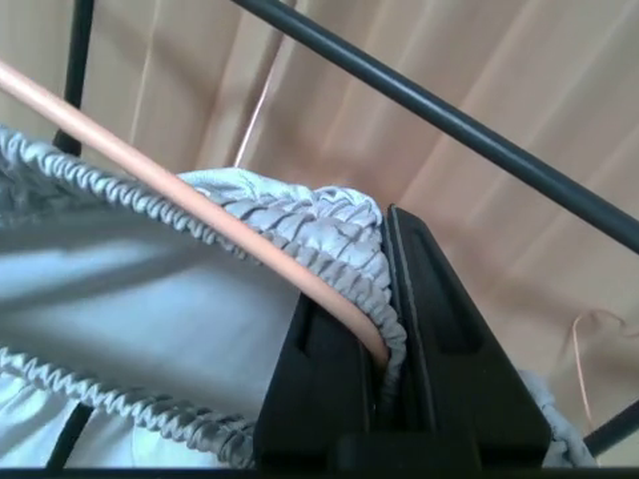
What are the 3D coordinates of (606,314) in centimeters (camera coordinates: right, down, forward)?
(44.6, 11.7, 65.0)

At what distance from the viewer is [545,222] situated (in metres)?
0.61

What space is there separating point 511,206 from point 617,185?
0.14m

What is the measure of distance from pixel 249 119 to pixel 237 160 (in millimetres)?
77

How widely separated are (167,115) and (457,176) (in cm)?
48.5

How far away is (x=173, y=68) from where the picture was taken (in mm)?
704

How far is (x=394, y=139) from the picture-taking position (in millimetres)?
644

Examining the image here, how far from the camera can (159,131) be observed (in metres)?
0.76

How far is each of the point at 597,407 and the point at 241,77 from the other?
82.5 cm

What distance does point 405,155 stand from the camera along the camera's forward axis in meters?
0.65

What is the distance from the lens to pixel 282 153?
0.71 m

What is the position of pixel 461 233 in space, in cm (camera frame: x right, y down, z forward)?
(22.4, -0.9, 67.7)

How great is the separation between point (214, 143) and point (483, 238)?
464mm

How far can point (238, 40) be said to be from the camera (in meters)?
0.64

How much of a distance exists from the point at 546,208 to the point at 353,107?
31.8 centimetres

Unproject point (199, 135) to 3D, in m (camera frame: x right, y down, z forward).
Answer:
(-0.201, -0.174, 0.738)

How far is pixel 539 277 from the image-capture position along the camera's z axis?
653mm

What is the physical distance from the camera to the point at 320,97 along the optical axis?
25.46 inches
